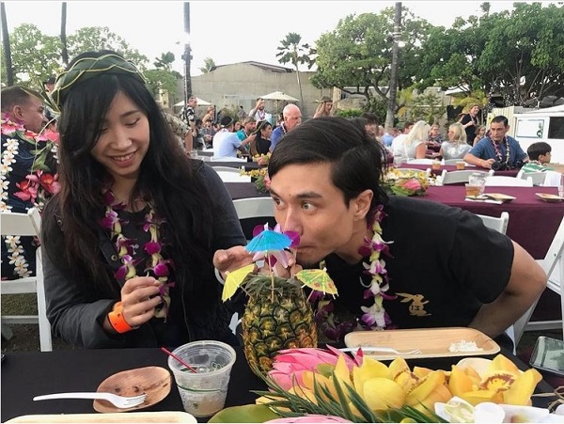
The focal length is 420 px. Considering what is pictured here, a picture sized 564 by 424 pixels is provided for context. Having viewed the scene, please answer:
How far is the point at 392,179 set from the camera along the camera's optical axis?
3699mm

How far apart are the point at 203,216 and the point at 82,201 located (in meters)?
0.46

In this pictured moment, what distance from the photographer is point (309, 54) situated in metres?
45.5

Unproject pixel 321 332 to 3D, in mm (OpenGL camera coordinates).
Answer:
(153, -459, -1609)

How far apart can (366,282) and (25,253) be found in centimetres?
241

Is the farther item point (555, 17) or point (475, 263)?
point (555, 17)

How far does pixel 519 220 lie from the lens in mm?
3568

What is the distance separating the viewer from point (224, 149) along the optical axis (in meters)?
7.98

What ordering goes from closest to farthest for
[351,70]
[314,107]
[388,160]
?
[388,160]
[351,70]
[314,107]

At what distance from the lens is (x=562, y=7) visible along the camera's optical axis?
19047 millimetres

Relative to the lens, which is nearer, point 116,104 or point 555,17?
point 116,104

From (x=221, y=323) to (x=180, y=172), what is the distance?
657 mm

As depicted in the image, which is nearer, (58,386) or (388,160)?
(58,386)

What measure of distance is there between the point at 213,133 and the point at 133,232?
1481 cm

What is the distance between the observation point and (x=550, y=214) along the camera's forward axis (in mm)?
3549

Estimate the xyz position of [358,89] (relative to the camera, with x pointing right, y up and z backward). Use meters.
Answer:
(5.89, 9.40, -32.44)

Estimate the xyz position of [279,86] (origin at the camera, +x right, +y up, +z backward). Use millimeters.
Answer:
(-230, 12224, -41219)

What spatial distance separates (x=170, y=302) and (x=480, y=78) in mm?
25808

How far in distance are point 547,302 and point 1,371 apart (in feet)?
12.2

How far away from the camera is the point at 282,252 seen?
3.28ft

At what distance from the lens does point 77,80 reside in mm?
1482

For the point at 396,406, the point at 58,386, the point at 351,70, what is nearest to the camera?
the point at 396,406

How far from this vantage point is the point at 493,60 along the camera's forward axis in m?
21.3
